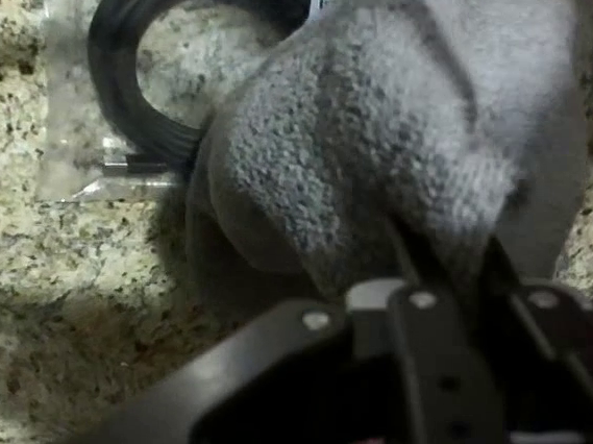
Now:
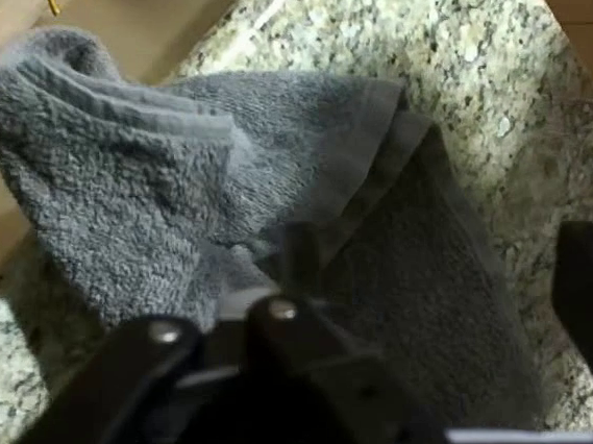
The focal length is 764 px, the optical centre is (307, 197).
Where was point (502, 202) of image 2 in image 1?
out of view
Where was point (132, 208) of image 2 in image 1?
out of view
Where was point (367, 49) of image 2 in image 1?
out of view
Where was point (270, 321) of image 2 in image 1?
on the gripper
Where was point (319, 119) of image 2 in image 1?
out of view
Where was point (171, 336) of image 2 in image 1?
on the gripper
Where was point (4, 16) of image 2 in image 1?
out of view
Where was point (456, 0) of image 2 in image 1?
out of view
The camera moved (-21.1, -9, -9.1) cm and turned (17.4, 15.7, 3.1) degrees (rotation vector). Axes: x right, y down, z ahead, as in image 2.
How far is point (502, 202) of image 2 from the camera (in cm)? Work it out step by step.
In image 1: out of view, so can't triangulate
Depth by eye ≈ 50.6 cm
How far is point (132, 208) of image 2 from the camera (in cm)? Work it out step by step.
In image 1: out of view, so can't triangulate
Depth by eye ≈ 30.1 cm
